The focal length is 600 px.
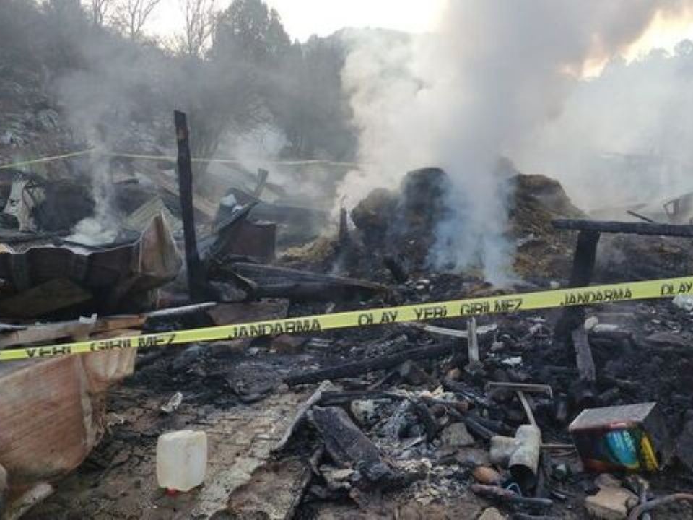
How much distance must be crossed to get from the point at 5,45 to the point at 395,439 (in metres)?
23.1

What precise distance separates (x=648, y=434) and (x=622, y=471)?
33cm

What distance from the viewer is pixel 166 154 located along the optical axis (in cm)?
2516

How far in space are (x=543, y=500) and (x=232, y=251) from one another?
326 inches

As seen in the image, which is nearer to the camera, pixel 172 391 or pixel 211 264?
pixel 172 391

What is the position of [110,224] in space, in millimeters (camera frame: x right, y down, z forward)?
(-6284, -932, 15978)

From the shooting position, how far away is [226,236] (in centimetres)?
938

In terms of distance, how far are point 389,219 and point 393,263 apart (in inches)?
88.9

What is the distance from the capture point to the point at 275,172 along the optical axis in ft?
92.6

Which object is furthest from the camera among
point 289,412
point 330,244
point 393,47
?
point 393,47

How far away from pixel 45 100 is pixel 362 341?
2020cm

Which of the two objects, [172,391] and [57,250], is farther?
[172,391]

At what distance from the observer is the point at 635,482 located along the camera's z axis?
12.6 feet

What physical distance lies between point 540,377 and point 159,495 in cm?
323

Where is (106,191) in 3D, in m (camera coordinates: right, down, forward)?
(-6.85, -1.97, 17.16)

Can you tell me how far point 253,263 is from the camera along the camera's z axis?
374 inches

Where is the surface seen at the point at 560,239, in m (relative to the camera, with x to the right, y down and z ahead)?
(4.00, -0.38, 11.04)

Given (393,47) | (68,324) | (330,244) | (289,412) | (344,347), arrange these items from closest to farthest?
(68,324)
(289,412)
(344,347)
(330,244)
(393,47)

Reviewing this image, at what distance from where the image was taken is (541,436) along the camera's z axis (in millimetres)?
4428

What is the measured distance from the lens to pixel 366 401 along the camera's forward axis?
202 inches

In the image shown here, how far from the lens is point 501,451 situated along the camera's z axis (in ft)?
13.6

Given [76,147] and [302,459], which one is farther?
[76,147]

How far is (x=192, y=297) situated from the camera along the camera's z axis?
25.8 ft
